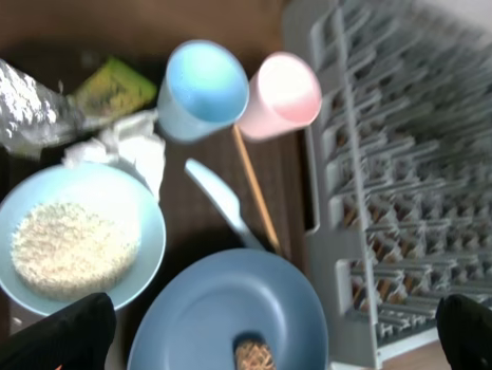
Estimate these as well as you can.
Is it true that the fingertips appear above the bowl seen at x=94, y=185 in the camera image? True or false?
false
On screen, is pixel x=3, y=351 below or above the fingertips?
below
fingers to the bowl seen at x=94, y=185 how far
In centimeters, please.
approximately 24.5 cm
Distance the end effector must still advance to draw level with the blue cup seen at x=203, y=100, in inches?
approximately 10.4 in
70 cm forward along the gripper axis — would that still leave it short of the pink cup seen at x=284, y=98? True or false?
false
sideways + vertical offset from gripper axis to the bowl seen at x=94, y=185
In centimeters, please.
left 15.3 cm; down 4.8 cm
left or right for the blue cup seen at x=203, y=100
left
